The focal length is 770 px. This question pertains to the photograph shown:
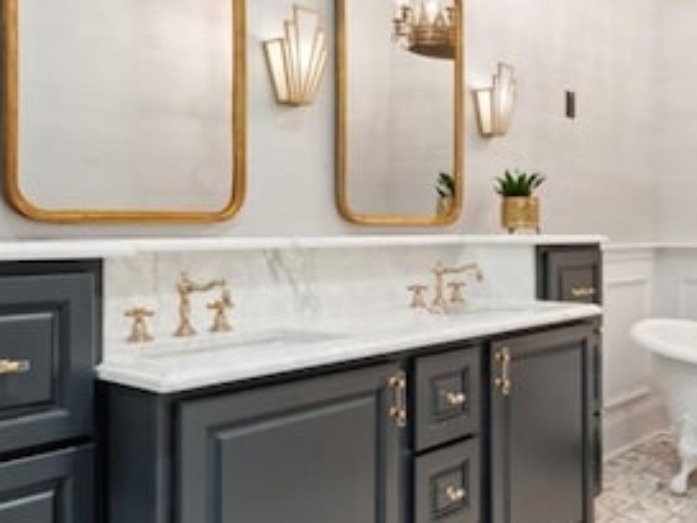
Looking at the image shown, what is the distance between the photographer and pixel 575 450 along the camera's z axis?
2.56m

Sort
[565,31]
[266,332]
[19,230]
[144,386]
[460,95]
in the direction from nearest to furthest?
[144,386], [19,230], [266,332], [460,95], [565,31]

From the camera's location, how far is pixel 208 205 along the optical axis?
2.25 meters

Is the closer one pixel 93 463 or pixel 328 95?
pixel 93 463

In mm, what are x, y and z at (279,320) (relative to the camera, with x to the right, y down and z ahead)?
(-190, 174, 2408)

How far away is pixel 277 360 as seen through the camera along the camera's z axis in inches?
67.6

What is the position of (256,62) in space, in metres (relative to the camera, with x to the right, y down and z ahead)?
(-0.26, -0.59, 2.35)

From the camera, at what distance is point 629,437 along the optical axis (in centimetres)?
396

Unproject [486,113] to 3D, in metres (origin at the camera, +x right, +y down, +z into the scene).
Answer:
(0.58, -0.61, 3.12)

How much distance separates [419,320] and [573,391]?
1.90 ft

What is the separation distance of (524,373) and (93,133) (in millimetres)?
1375

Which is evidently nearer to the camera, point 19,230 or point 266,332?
point 19,230

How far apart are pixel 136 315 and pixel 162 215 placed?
28 cm

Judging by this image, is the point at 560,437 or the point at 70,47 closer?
the point at 70,47

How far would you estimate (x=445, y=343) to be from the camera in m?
2.10

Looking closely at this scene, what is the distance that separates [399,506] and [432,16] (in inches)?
70.8

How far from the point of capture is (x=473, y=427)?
219 centimetres

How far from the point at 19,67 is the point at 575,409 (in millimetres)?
1894

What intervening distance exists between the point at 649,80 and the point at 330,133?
2.49m

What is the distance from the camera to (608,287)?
12.7ft

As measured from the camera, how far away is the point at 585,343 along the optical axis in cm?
259

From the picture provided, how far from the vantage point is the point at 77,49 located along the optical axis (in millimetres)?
1999

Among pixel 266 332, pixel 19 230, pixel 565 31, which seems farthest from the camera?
pixel 565 31
